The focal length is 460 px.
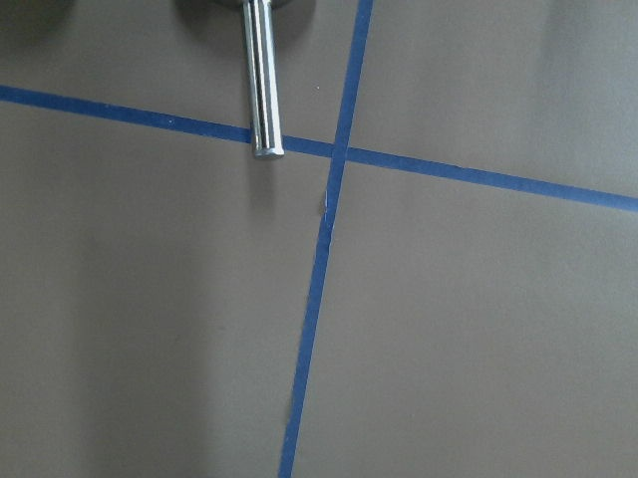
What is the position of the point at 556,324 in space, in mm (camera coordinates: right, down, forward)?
(182, 67, 354)

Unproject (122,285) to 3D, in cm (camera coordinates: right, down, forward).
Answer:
(-13.8, 3.3, 32.2)

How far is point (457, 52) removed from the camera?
0.328 metres

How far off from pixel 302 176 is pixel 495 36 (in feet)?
0.561

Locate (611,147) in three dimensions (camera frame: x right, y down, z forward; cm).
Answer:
(21.8, -6.7, 34.5)

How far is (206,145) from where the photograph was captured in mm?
318

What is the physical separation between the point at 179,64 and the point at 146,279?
150 mm

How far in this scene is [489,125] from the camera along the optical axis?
33.5 centimetres

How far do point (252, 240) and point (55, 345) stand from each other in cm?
15.6

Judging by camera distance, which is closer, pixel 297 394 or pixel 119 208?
pixel 119 208

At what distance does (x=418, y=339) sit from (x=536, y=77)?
21.1 centimetres

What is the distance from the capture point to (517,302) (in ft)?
1.146

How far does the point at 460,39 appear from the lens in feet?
1.073

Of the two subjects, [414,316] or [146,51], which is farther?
[414,316]

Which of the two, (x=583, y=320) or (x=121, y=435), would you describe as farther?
(x=583, y=320)

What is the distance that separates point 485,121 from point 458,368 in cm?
18.5

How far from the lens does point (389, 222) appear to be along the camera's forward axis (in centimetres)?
33.5

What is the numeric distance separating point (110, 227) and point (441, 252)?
236 millimetres

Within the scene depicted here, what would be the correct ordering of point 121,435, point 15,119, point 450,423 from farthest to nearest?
point 450,423 > point 121,435 > point 15,119

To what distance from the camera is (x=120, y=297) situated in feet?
1.059

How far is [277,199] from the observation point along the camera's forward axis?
1.070ft

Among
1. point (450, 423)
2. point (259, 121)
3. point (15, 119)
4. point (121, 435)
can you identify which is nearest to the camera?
point (259, 121)

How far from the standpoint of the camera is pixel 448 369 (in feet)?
1.145
